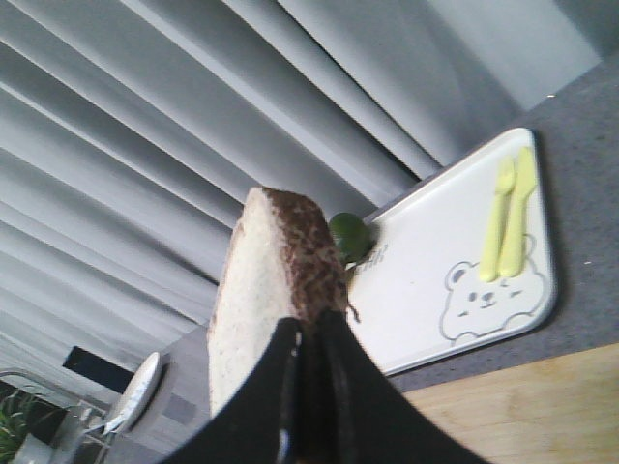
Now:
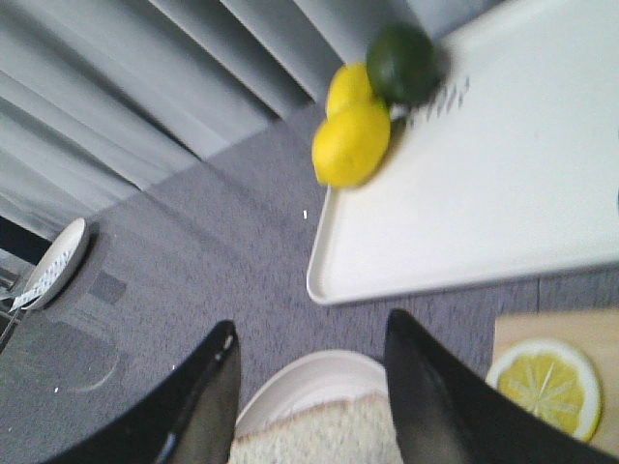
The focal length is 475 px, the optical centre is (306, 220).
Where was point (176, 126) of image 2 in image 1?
[219, 276]
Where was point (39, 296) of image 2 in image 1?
[124, 420]
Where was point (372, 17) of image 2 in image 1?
[336, 198]
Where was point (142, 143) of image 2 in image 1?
[196, 291]
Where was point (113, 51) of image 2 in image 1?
[172, 235]
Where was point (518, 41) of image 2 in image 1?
[413, 216]
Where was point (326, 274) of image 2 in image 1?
hidden
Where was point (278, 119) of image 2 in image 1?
hidden
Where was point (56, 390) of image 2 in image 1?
out of view
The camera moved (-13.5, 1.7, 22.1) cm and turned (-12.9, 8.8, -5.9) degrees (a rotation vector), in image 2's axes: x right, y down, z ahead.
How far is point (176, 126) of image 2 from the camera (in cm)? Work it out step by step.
Match in image 1: (219, 276)
Lens distortion: small
With the camera's turn undone = (219, 276) rotated by (12.9, -8.8, 5.9) degrees = (141, 155)
Shift in x = 141 - 176 = -35 px
Pixels from centre = 141 - 306 = -165 px
Depth = (focal length * move right - pixels from centre * move ahead) / shift = (475 * (-13.5) - (-165) * 22.1) / (-35) = (-6412.5 - (-3646.5)) / (-35) = -2766 / (-35) = 79.0 cm
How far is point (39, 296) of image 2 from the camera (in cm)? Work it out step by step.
Match in image 1: (124, 420)
Lens distortion: small
With the camera's turn undone = (124, 420) rotated by (12.9, -8.8, 5.9) degrees = (34, 290)
Shift in y = 290 - 296 = -6 px, too small to triangulate
Estimated depth: about 94.8 cm
